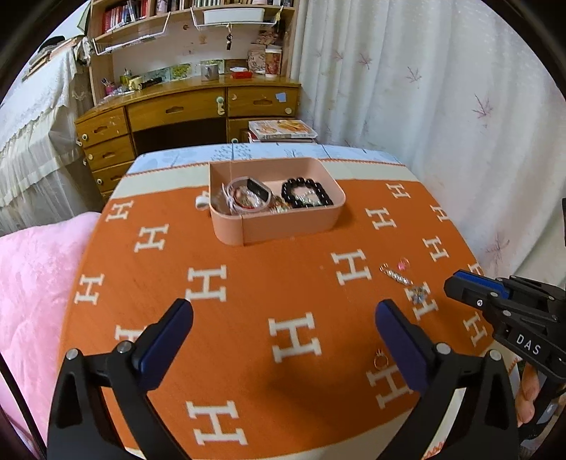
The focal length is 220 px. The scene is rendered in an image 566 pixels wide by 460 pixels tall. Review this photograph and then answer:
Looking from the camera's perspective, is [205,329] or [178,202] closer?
[205,329]

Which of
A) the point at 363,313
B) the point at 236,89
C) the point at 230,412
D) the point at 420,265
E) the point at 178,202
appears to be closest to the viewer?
the point at 230,412

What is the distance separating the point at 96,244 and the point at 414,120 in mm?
738

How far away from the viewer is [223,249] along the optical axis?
0.859 ft

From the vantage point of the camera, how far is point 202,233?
27.7 centimetres

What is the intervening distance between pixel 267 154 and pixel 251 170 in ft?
0.399

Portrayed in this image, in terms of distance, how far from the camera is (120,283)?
213 mm

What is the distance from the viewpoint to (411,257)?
0.916 ft

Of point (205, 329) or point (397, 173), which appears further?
point (397, 173)

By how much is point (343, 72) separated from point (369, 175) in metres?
0.472

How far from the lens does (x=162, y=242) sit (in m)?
0.260

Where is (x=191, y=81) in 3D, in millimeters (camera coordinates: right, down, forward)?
(-484, -850, 864)

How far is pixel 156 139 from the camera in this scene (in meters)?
1.034

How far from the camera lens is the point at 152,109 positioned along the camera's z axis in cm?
74.4

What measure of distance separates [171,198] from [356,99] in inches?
26.17

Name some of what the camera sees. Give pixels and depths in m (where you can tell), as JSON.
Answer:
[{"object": "pink tray", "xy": [283, 226], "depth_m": 0.263}, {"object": "rhinestone hair clip", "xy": [396, 275], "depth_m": 0.252}, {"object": "white curtain", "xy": [441, 88]}, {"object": "gold ring", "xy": [381, 360]}, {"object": "pink blanket", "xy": [32, 282]}, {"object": "black bead bracelet", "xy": [305, 193]}]

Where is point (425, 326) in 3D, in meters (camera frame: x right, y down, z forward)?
(0.175, 0.106, 0.209)

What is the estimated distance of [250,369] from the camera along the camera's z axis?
0.575ft
